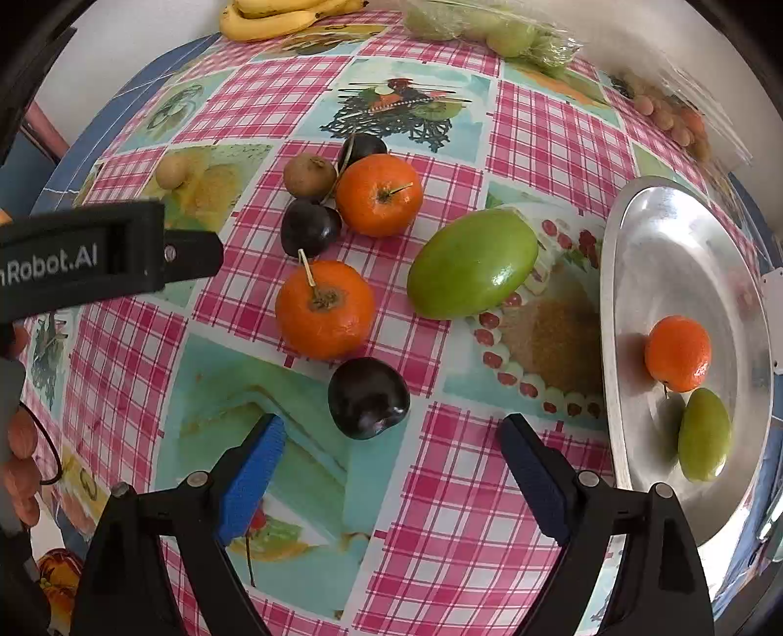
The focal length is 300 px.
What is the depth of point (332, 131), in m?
0.154
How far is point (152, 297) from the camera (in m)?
0.134
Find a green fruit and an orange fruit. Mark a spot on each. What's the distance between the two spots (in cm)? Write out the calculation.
Green fruit: pixel (474, 261), depth ≈ 10.0 cm
Orange fruit: pixel (379, 195), depth ≈ 11.0 cm
Gap in the image plane ≈ 4.5 cm
Depth gap = 11.0 − 10.0 = 1.0 cm
Distance = √(gap in the image plane² + depth gap²) = √(4.5² + 1.0²) = 4.6 cm
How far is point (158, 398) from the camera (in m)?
0.121
